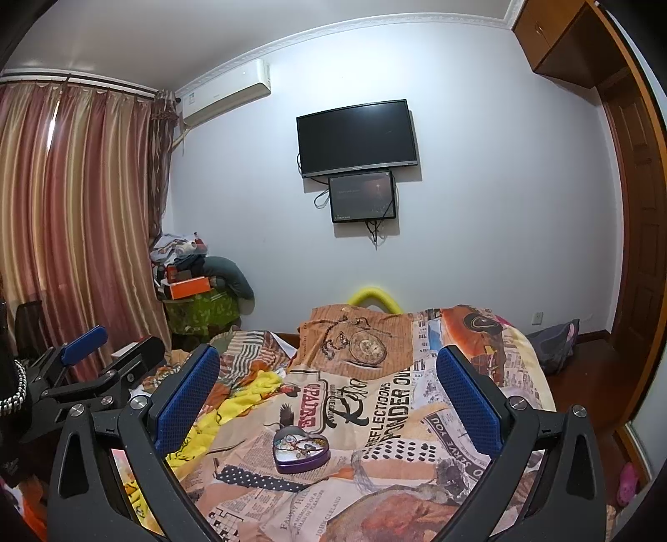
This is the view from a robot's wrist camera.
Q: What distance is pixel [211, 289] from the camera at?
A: 1.71 m
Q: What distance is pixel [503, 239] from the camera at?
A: 1.33 m
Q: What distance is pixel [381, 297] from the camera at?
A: 1.63 m
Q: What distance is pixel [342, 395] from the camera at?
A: 0.58 m
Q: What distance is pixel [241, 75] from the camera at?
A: 1.44 m
